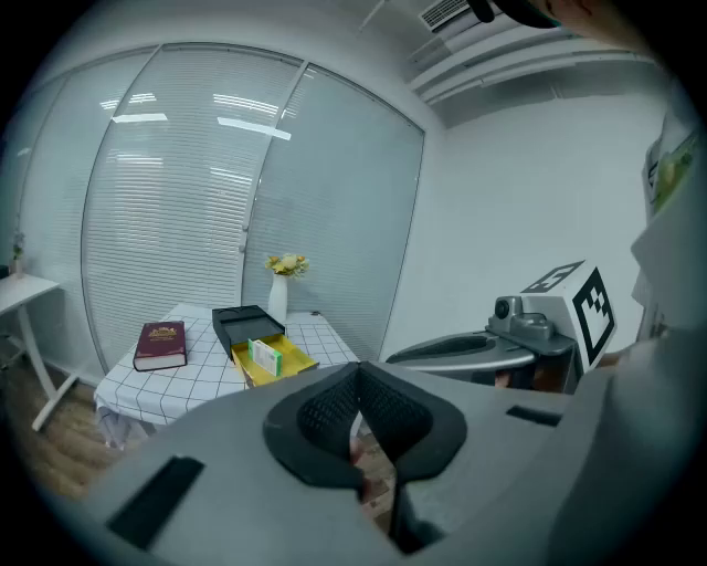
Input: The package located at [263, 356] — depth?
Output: Maybe 43.0 centimeters.
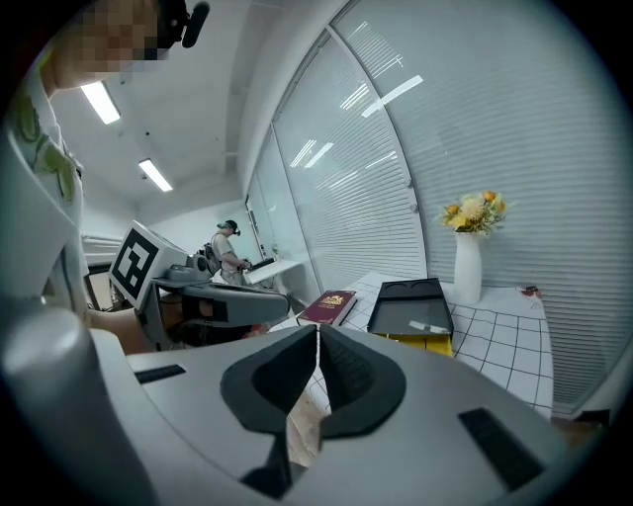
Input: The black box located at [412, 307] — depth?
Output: Maybe 37.3 centimeters.
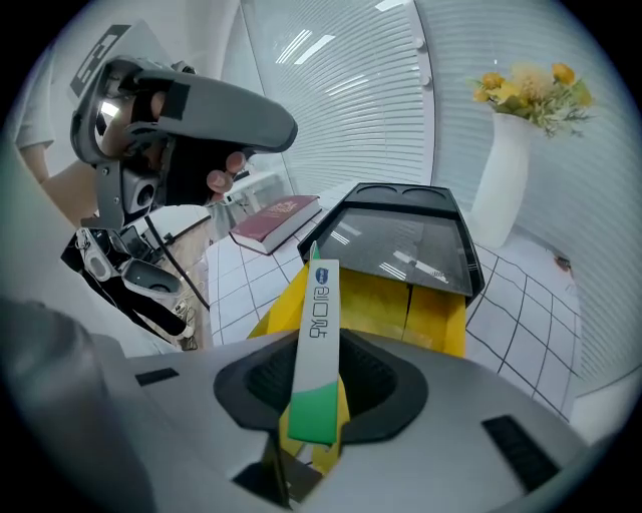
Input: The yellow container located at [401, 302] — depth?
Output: Maybe 18.1 centimeters.
